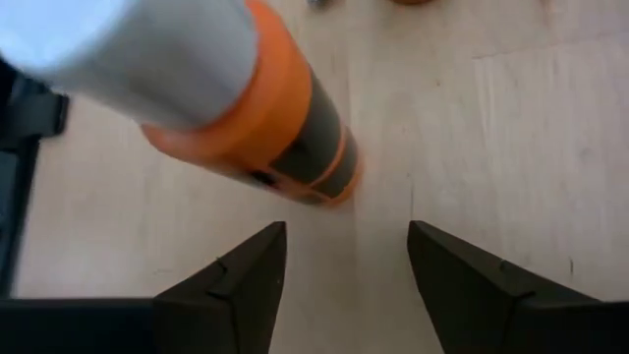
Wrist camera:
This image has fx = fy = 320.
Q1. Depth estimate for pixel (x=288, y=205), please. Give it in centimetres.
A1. 13.4

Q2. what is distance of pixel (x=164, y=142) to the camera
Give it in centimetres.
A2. 6.3

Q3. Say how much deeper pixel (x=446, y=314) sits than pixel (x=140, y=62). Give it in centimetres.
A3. 3.9

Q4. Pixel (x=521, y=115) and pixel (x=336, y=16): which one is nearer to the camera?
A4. pixel (x=521, y=115)

